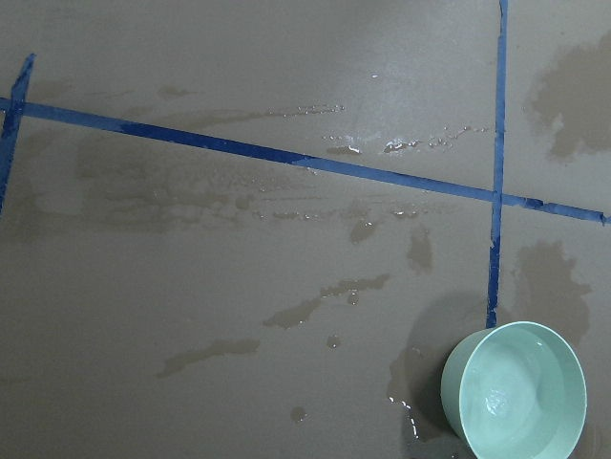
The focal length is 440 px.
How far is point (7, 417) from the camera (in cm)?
28.7
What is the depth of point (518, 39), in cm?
43.5
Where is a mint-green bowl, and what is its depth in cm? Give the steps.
Position in the image: (514, 399)
Edge pixels: (441, 390), (585, 390)
Span in the image = 585 - 441 = 144 px
Actual span ≈ 11.9 cm
Depth = focal length * actual span / span in the image = 440 * 11.9 / 144 = 36.4 cm
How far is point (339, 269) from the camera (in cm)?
36.0
